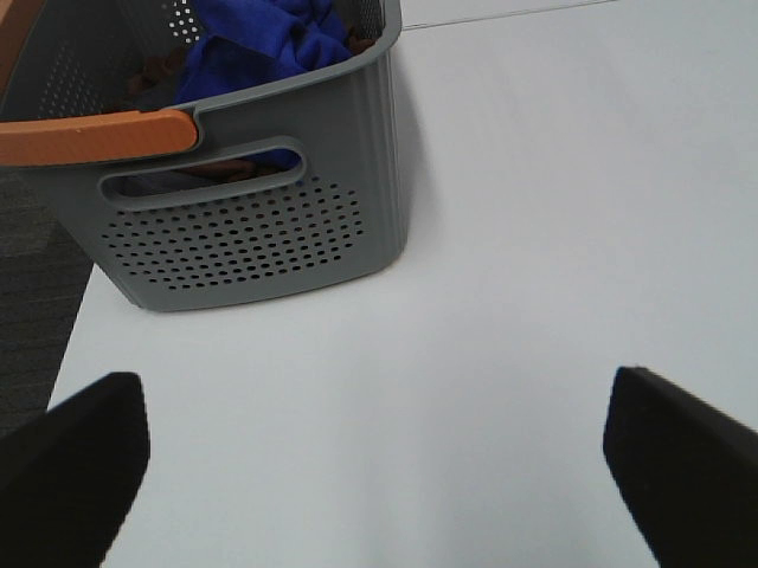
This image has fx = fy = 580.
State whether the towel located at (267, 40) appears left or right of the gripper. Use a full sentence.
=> To bring the tool in line with the towel located at (267, 40), nudge it left.
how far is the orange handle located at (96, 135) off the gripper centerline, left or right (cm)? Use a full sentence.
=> The off-center distance of the orange handle located at (96, 135) from the gripper centerline is 14.2 centimetres left.
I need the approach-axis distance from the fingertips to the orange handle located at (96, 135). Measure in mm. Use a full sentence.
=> Depth-wise, along the approach, the orange handle located at (96, 135) lies in front of the fingers by 208 millimetres.
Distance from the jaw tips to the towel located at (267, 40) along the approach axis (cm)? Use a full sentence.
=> Counting only the direction the gripper points, the towel located at (267, 40) is ahead of the jaw tips by 42.7 centimetres.
